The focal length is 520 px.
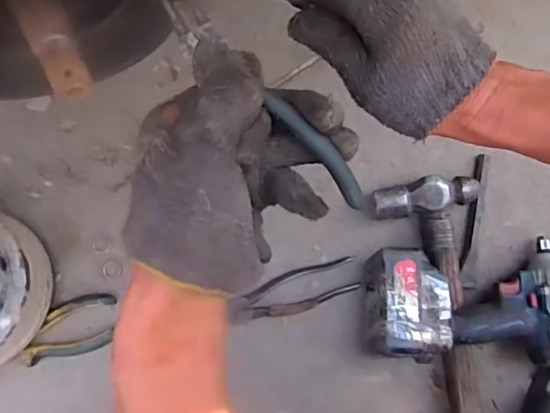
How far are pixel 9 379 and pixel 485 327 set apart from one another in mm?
514

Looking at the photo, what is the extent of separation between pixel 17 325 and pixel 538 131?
19.69 inches

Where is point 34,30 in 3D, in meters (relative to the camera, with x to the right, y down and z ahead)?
(-0.119, -0.089, 0.286)

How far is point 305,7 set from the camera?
0.319 m

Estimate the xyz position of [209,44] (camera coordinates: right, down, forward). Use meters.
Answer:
(-0.033, -0.087, 0.289)

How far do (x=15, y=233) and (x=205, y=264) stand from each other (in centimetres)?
35.6

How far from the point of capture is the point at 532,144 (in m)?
0.303

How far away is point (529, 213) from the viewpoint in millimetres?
617

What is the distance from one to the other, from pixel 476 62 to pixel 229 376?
440 millimetres

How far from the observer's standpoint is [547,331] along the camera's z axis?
0.547 meters

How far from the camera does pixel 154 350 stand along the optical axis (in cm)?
30.0

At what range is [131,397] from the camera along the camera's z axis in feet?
1.004

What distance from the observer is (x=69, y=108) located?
62.5 centimetres

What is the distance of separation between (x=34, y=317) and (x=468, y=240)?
0.481 metres

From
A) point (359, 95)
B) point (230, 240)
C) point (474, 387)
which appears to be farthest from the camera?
point (474, 387)

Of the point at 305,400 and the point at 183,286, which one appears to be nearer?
the point at 183,286

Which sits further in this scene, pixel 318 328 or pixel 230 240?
pixel 318 328

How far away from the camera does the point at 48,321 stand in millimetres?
591

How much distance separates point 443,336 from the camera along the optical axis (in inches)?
20.49

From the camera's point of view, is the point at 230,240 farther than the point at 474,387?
No

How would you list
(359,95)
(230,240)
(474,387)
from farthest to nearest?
(474,387) → (359,95) → (230,240)

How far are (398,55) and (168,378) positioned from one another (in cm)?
22.9

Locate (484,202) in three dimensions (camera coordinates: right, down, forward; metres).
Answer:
(0.256, -0.005, 0.606)
